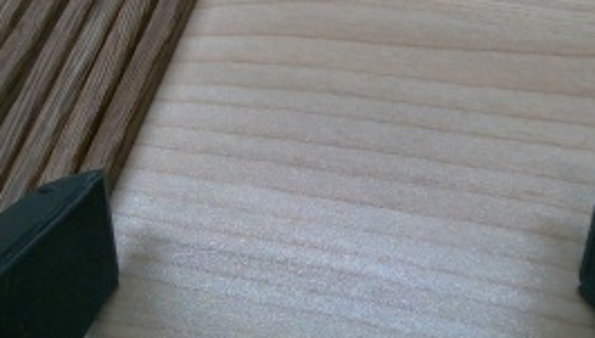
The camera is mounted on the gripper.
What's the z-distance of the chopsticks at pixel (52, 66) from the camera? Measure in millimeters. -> 114
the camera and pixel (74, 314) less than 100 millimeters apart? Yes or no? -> yes
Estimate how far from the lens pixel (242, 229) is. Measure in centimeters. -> 10.3
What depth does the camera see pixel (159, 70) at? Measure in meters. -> 0.116
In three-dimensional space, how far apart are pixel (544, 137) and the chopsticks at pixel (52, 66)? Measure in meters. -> 0.116
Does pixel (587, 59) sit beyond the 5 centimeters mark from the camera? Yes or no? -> yes
